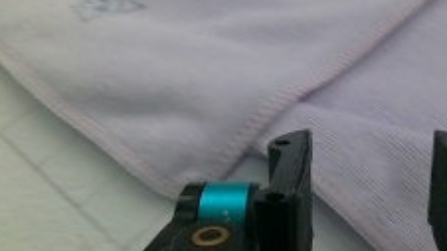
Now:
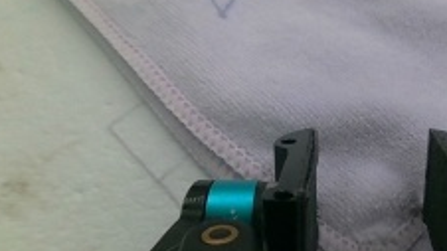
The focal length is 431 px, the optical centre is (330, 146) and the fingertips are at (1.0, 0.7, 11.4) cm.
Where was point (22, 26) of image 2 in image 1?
out of view
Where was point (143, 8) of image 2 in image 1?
[35, 39]
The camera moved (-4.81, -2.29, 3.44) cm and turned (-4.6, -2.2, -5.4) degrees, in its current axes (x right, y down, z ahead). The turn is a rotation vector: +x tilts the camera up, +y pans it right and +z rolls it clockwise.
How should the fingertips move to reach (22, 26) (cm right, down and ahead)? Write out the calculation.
In image 1: out of view, so can't triangulate
Depth ≈ 13.8 cm
Right of the camera = (x − centre x) × depth ÷ focal length = (22 − 330) × 13.8 ÷ 431 = -9.9 cm
Down from the camera = (y − centre y) × depth ÷ focal length = (26 − 146) × 13.8 ÷ 431 = -3.8 cm
From the fingertips = (right, down, depth) − fingertips = (-9.9, -3.8, 13.8) − (1.0, 0.7, 11.4) = (-10.9, -4.5, 2.4) cm
Between the fingers? no
